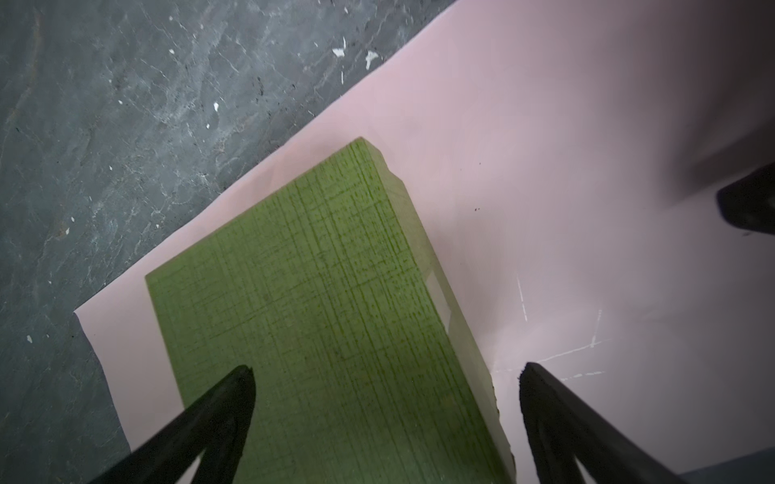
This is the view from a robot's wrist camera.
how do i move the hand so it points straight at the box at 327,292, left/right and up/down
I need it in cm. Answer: left by 2.3 and up by 1.9
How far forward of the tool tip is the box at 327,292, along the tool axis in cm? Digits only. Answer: 2.4
